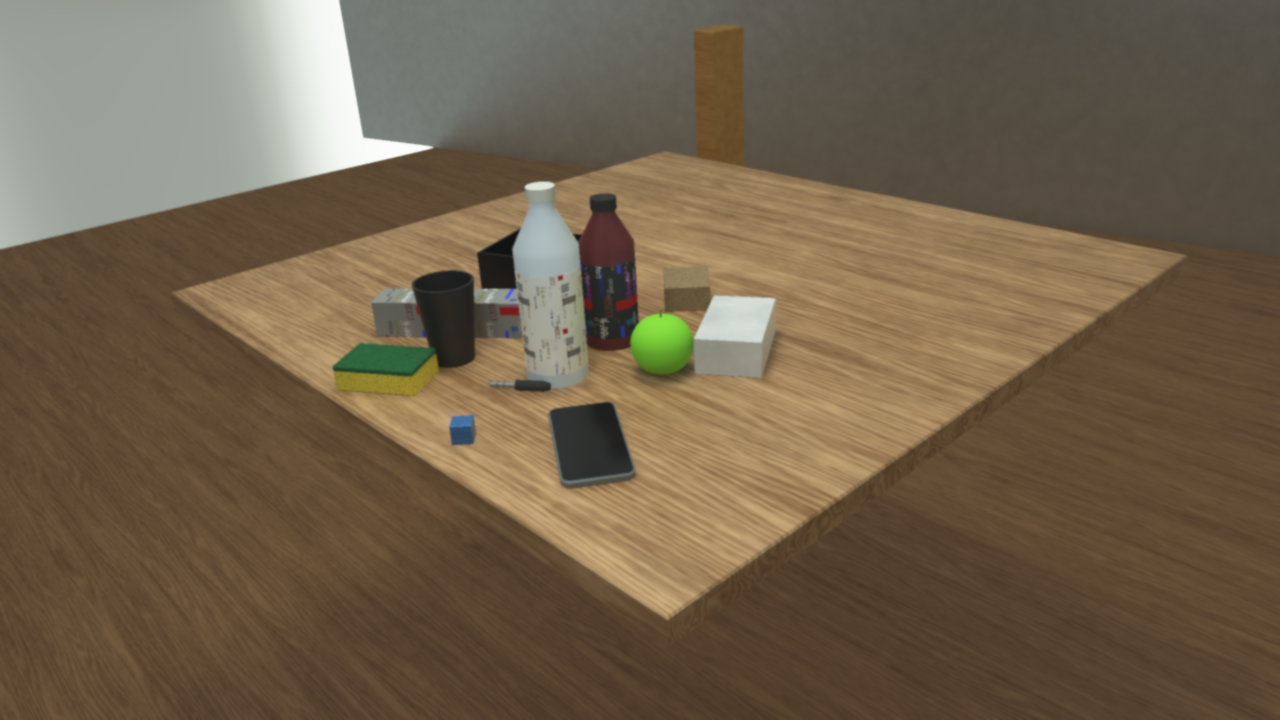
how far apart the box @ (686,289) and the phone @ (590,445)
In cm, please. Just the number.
35.0

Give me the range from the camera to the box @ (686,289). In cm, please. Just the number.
120.7

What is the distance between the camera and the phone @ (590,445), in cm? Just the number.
91.9

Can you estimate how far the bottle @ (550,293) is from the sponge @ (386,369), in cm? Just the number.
20.1

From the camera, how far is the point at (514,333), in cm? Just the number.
116.8

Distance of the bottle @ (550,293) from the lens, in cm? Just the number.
99.9

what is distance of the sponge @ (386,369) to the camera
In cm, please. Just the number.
104.1

